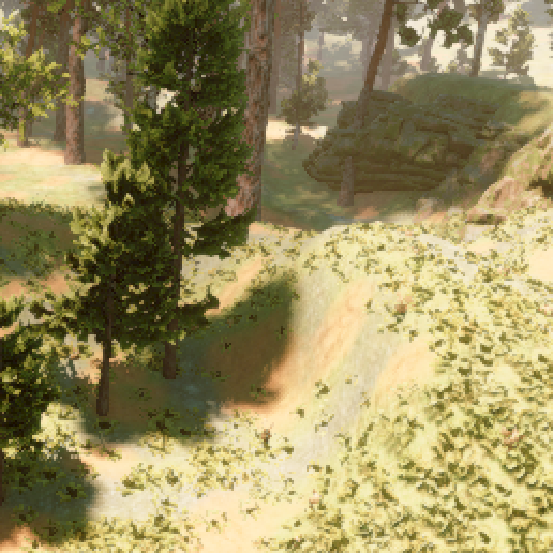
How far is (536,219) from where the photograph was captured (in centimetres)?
3210

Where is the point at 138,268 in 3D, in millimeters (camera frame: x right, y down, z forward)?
(-4420, -303, 21296)

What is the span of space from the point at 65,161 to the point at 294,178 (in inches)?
650

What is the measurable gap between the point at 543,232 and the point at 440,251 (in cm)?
827

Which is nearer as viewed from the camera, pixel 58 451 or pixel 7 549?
pixel 7 549

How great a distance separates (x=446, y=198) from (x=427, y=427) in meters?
21.5

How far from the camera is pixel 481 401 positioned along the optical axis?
769 inches

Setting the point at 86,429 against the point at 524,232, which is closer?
the point at 86,429

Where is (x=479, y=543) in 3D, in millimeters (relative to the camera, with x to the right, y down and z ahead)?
(4353, 5839, 17548)

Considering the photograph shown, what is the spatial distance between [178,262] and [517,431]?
37.8 ft

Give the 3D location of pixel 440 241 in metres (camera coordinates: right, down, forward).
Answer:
(5.56, -1.44, 25.54)

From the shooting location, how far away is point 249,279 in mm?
29491

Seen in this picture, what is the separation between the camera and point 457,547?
57.9ft

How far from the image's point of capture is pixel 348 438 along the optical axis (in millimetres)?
21549

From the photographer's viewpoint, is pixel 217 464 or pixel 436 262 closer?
pixel 217 464

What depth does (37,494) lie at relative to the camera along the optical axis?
63.7ft

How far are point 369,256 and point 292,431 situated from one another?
21.0ft

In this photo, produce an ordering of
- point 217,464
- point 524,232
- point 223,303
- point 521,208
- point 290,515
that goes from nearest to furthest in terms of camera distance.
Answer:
point 290,515 < point 217,464 < point 223,303 < point 524,232 < point 521,208

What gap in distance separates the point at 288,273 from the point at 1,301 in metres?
13.0

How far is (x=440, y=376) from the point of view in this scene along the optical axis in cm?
2041

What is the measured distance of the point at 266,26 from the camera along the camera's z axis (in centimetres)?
3203

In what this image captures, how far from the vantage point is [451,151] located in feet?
127

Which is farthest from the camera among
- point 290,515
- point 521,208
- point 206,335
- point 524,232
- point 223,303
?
point 521,208
